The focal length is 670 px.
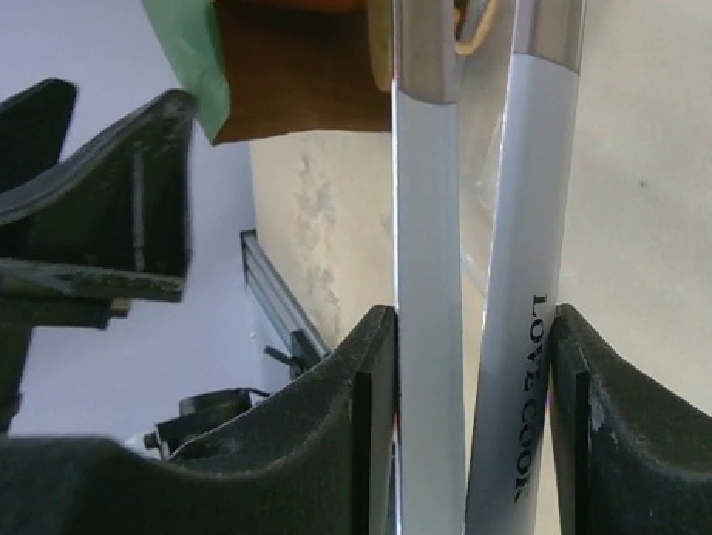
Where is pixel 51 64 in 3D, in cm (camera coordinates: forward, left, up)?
(68.1, 28.2, 19.2)

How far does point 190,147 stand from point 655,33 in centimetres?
18.9

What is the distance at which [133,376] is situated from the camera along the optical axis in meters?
0.878

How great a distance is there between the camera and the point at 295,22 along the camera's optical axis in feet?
1.373

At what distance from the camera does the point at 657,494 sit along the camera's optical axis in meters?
0.053

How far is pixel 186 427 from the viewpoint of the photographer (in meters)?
0.566

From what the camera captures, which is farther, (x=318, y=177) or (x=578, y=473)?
(x=318, y=177)

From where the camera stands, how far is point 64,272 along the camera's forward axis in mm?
249

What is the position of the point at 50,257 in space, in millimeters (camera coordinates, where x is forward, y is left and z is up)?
(251, 103, 4)

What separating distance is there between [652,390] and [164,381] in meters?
0.863

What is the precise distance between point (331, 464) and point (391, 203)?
1.175 ft

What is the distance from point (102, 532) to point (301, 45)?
394 millimetres

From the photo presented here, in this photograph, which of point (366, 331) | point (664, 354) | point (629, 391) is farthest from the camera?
point (664, 354)

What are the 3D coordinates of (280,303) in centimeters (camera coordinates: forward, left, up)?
(75.6, 7.8, -3.9)

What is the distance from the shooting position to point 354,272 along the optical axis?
521mm

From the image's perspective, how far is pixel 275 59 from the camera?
0.393 meters

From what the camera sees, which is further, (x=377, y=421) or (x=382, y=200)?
(x=382, y=200)

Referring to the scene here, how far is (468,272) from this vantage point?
35.5 centimetres

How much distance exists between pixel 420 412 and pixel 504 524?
26 mm

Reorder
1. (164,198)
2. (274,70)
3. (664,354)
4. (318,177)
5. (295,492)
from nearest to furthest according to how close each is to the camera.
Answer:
(295,492)
(664,354)
(164,198)
(274,70)
(318,177)

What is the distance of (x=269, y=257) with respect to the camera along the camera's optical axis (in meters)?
0.775

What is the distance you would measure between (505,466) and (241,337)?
0.817 m
